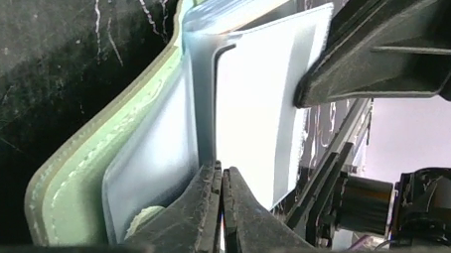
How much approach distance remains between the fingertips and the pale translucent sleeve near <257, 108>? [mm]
Approximately 22 millimetres.
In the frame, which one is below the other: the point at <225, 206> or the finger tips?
The point at <225, 206>.
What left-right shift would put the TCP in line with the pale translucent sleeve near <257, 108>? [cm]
Right: 1.3 centimetres.
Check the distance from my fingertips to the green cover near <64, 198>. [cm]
Approximately 6.7 centimetres.
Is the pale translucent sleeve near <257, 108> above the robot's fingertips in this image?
Yes.
